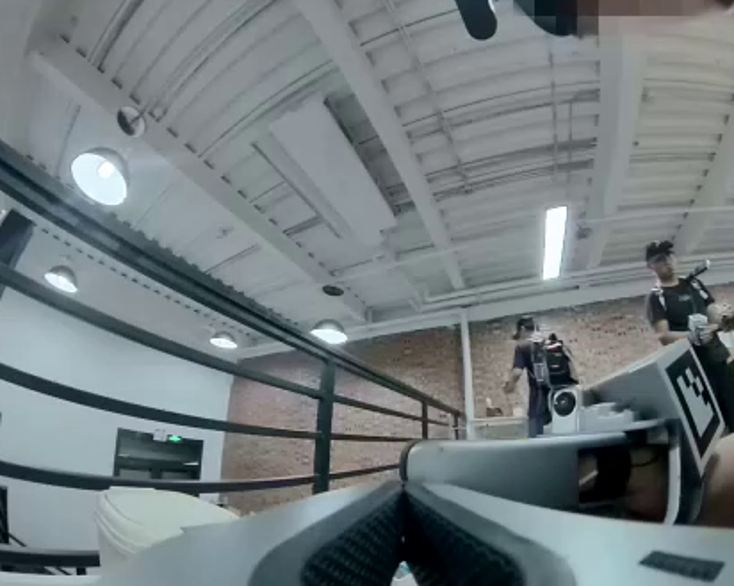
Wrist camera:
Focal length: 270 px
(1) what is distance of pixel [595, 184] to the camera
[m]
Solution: 2.423m
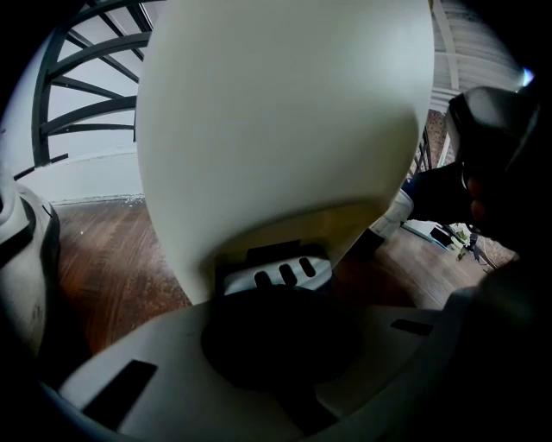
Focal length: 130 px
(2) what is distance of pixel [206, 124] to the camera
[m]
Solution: 0.063m
